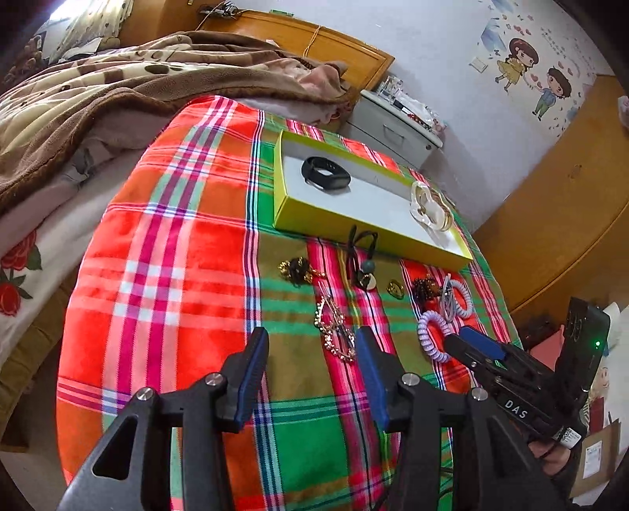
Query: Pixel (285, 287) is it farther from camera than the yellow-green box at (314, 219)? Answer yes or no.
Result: no
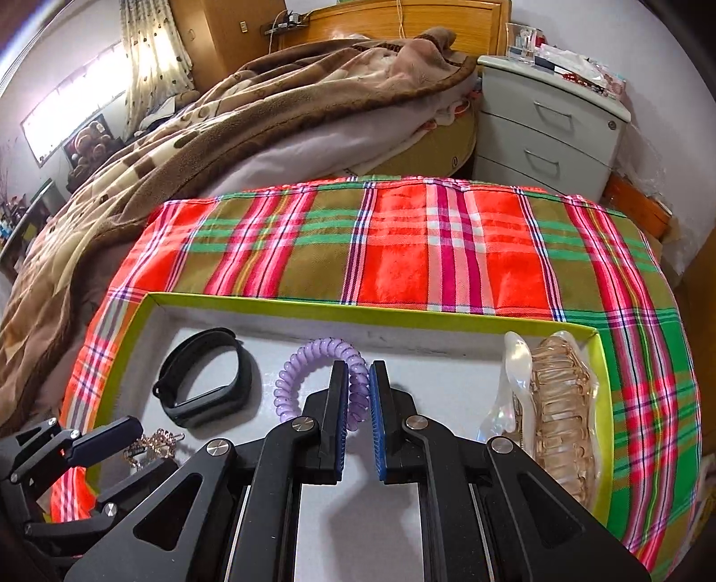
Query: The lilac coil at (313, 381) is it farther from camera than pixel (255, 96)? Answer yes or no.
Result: no
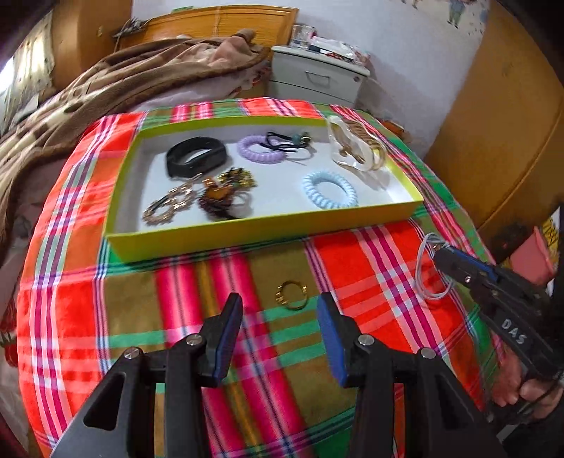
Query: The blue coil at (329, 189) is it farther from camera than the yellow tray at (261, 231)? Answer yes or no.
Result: yes
